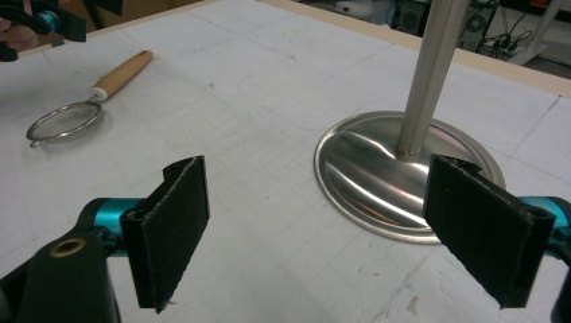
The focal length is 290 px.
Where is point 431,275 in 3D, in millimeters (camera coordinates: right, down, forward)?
(89, 70, 177)

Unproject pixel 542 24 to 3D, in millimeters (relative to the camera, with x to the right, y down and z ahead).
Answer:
(1328, -705, 1506)

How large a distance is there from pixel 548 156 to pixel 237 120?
277 millimetres

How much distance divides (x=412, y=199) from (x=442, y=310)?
0.236 ft

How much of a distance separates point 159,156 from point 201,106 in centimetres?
8.2

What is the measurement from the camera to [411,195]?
8.26 inches

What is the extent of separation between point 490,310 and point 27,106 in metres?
0.491

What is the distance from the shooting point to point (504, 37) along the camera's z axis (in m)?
1.668

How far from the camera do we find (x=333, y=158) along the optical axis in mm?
248

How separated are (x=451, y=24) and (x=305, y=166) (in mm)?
142

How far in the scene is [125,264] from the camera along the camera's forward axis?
0.641 ft

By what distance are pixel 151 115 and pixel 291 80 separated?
0.167 m

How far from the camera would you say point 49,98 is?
0.364 meters

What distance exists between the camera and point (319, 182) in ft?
0.769

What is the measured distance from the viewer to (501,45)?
5.414 ft

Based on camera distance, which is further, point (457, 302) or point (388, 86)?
point (388, 86)

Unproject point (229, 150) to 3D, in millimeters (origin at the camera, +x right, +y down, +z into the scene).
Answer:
(-51, -10, 272)

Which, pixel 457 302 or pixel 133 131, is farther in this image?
pixel 133 131

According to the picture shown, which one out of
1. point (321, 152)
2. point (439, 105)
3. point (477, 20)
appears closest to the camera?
point (321, 152)

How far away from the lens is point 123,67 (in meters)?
0.376

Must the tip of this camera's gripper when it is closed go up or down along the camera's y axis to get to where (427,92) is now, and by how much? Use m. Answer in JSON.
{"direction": "up", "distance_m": 0.052}

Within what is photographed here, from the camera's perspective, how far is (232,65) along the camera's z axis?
39.6cm

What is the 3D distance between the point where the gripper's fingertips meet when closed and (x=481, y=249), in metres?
0.058

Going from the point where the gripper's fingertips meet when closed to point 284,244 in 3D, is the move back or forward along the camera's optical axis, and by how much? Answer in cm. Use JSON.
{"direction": "forward", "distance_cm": 8.6}

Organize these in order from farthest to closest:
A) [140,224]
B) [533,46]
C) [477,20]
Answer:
[533,46] → [477,20] → [140,224]

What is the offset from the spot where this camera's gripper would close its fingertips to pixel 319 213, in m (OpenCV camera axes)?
(0.017, 0.032, 0.103)

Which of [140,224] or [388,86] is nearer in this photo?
[140,224]
